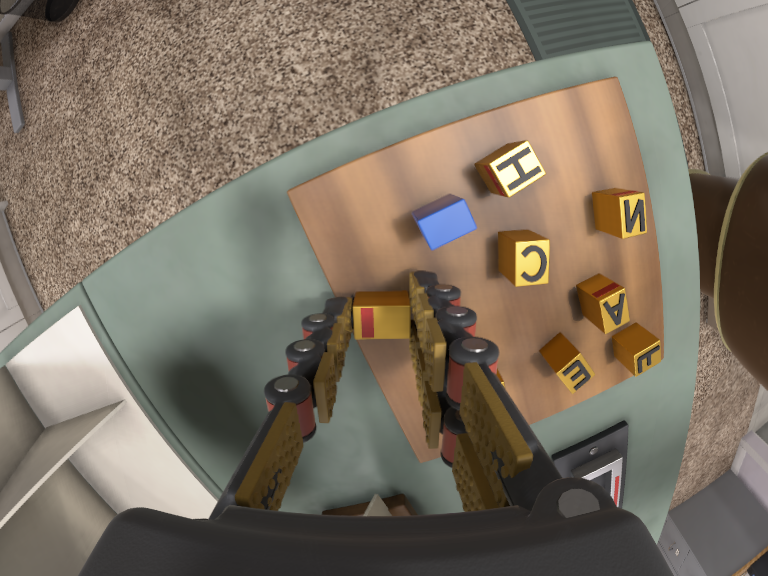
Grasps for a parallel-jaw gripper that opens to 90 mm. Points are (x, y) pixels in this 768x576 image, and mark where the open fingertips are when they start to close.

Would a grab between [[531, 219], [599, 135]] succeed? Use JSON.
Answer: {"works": false, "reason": "finger_hits_object"}

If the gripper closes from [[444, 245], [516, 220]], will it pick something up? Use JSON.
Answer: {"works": false, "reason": "finger_hits_object"}

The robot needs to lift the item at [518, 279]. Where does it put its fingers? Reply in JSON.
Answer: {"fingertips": [[479, 256], [551, 248]]}

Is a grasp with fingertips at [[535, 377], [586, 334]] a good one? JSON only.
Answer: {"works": true}

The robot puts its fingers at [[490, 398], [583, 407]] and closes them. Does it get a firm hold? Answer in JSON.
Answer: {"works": false, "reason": "misses"}

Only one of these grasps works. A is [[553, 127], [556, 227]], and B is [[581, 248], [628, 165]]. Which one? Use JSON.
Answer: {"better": "B", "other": "misses"}

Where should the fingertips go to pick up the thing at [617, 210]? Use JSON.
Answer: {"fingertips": [[605, 247], [612, 170]]}

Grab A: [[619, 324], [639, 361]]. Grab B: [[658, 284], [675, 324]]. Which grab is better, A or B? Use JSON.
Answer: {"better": "A", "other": "misses"}

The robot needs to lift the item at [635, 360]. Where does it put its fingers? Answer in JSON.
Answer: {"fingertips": [[601, 389], [657, 294]]}

